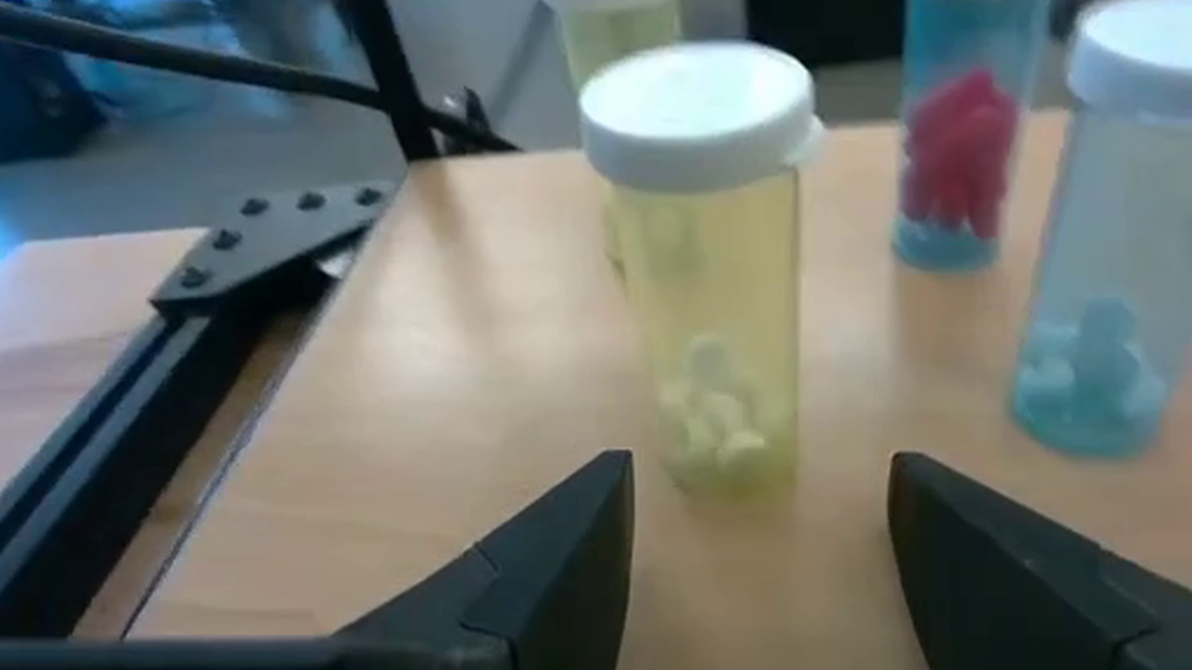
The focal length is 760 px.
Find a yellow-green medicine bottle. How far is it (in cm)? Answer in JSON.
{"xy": [701, 122], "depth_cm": 7.9}
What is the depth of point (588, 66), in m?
0.138
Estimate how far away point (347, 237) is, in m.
0.237
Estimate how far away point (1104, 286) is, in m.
0.099
